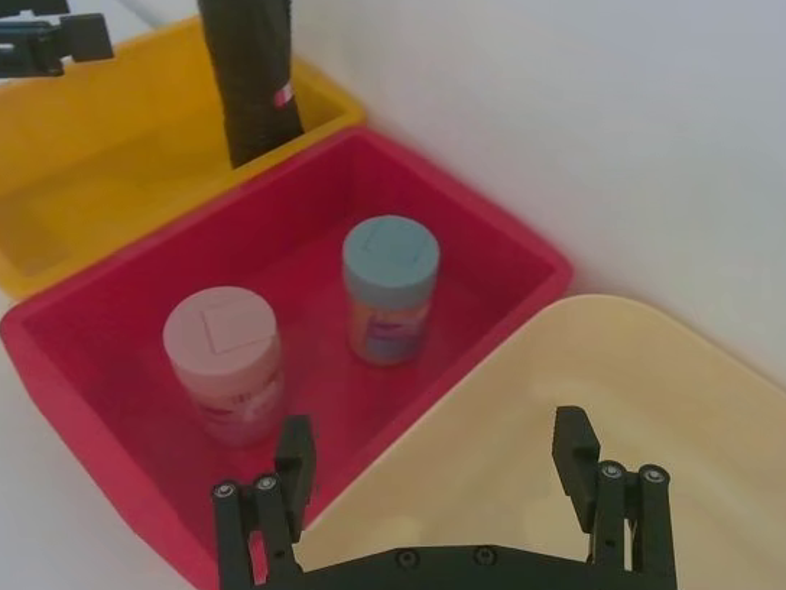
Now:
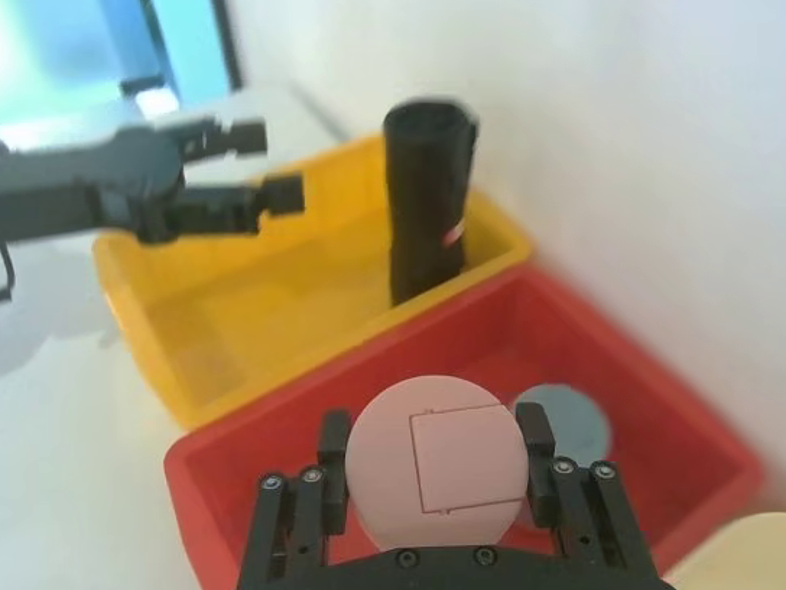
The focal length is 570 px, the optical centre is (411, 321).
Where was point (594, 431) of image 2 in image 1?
[423, 250]
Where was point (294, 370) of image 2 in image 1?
[131, 234]
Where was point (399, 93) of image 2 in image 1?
out of view
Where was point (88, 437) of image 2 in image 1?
out of view
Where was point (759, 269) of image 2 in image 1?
[548, 85]
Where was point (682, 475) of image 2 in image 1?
[512, 294]
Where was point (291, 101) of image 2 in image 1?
[109, 0]
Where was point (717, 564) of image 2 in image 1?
[541, 355]
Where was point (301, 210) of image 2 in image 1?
[110, 60]
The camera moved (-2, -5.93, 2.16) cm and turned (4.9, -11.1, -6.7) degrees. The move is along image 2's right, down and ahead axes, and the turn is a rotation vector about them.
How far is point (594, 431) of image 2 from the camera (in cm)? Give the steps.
Match in image 1: (423, 250)
Lens distortion: small
Corrected for the turn = (423, 250) rotated by (-4.9, 11.1, 6.7) degrees = (540, 306)
Shift in y = 306 - 431 = -125 px
Pixels from centre = 306 - 321 = -15 px
Depth = (focal length * move down - pixels from centre * move ahead) / shift = (570 * (-5.93) - (-15) * 2.16) / (-125) = (-3380.1 - (-32.4)) / (-125) = -3347.7 / (-125) = 26.8 cm
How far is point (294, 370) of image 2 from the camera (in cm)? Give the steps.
Match in image 1: (131, 234)
Lens distortion: small
Corrected for the turn = (131, 234) rotated by (-4.9, 11.1, 6.7) degrees = (268, 264)
Shift in y = 264 - 370 = -106 px
Pixels from centre = 264 - 321 = -57 px
Depth = (focal length * move down - pixels from centre * move ahead) / shift = (570 * (-5.93) - (-57) * 2.16) / (-106) = (-3380.1 - (-123.12)) / (-106) = -3256.98 / (-106) = 30.7 cm
